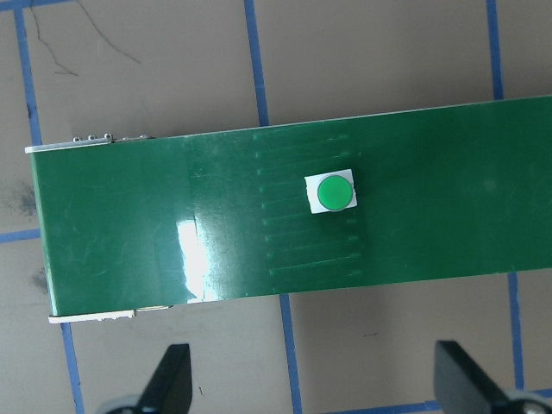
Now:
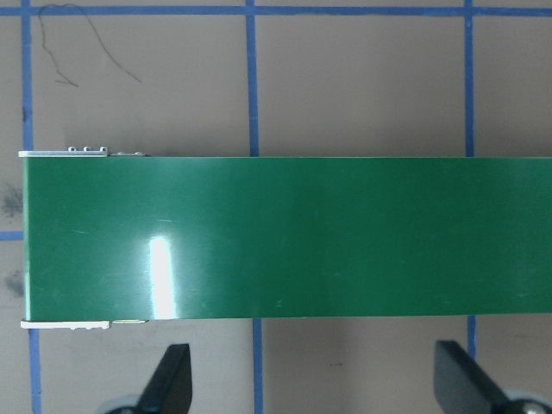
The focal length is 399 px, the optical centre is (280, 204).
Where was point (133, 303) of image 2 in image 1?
[154, 289]
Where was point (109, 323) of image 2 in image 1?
[133, 311]
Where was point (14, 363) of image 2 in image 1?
[51, 357]
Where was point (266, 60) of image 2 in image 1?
[265, 23]
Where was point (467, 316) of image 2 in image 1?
[508, 275]
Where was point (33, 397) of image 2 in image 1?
[73, 388]
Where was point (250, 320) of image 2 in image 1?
[277, 296]
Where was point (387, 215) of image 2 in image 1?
[410, 173]
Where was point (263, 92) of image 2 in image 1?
[266, 58]
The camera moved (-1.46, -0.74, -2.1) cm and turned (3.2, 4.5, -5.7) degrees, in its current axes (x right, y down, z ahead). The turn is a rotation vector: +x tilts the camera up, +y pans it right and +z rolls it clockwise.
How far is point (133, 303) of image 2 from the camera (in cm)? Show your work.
In image 1: (154, 289)
Lens distortion: small
Corrected for the turn = (154, 289) rotated by (-3.2, -4.5, 5.7) degrees = (107, 300)
Disparity in x = 107 − 133 = -26 px
Pixels from centre = 107 − 280 = -173 px
Depth = (focal length × move right − pixels from centre × move ahead) / disparity = (399 × (-1.46) − (-173) × (-2.1)) / (-26) = (-582.54 − 363.3) / (-26) = -945.84 / (-26) = 36.4 cm
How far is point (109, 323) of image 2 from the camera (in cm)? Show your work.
In image 1: (133, 311)
Lens distortion: small
Corrected for the turn = (133, 311) rotated by (-3.2, -4.5, 5.7) degrees = (82, 322)
Disparity in x = 82 − 109 = -27 px
Pixels from centre = 82 − 280 = -198 px
Depth = (focal length × move right − pixels from centre × move ahead) / disparity = (399 × (-1.46) − (-198) × (-2.1)) / (-27) = (-582.54 − 415.8) / (-27) = -998.34 / (-27) = 37.0 cm
